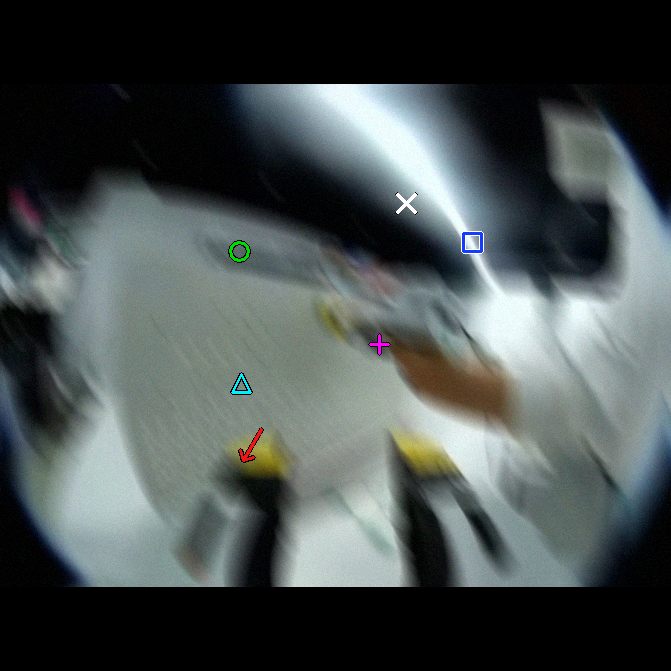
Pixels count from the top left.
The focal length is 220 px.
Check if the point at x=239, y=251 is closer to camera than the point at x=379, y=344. No.
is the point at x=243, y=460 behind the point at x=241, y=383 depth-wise No.
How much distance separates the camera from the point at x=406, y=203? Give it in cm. 260.9 centimeters.
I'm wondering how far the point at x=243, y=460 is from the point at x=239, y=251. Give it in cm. 239.3 centimeters.
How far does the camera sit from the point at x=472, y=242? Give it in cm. 294.7 centimeters.
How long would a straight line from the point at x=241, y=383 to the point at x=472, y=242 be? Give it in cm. 392.3 centimeters.
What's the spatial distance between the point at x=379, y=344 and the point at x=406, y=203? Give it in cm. 315.1 centimeters.
